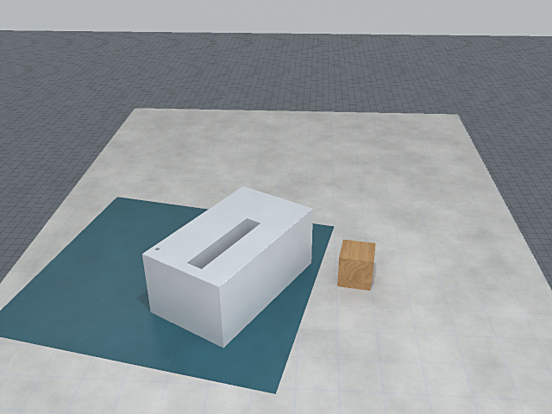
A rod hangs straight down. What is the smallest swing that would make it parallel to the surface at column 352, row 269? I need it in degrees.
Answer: 0
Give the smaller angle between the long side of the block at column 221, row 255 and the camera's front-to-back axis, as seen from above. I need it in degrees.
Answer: 34
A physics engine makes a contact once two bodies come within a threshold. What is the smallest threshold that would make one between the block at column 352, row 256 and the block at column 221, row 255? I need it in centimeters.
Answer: 4
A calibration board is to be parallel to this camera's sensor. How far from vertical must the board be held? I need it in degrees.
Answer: 30
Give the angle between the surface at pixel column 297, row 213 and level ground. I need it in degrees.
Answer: 1
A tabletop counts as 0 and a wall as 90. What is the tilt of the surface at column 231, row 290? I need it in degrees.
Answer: 90
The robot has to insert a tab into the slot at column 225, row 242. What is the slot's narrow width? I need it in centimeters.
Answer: 2
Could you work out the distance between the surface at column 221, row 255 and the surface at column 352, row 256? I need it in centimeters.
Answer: 15
